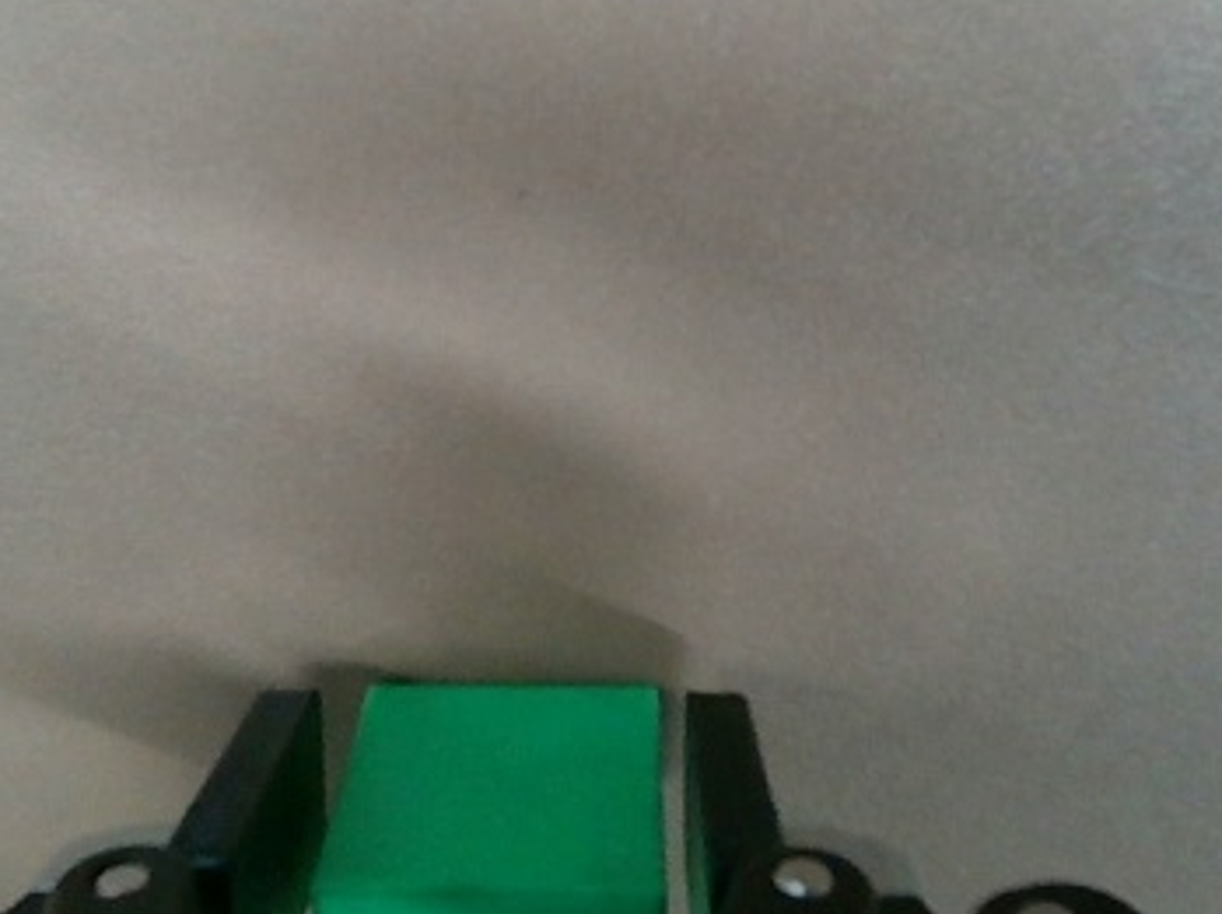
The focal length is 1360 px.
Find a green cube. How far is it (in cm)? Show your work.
Pixel: (498, 859)
Edge pixels: (313, 908), (663, 908)
Span in pixels = 663 − 313 = 350 px
Actual span ≈ 3.3 cm
Distance = focal length × actual span ÷ span in pixels = 1360 × 3.3 ÷ 350 = 12.8 cm
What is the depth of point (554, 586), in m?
0.157
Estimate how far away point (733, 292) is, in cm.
14.5
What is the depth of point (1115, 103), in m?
0.138
